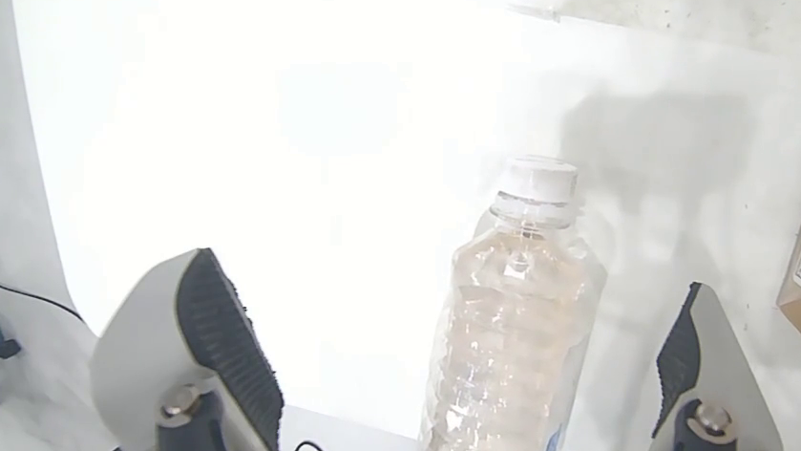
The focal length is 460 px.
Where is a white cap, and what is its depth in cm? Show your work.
Position in the image: (535, 178)
Edges: (503, 173), (574, 185)
Size in the image = sqrt((574 - 503)**2 + (185 - 173)**2) = 72 px
True size ~ 2.6 cm
Distance = focal length * true size / size in the image = 460 * 2.6 / 72 = 16.6 cm
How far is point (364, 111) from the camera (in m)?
0.211
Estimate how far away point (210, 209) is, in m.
0.252
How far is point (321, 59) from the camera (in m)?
0.207
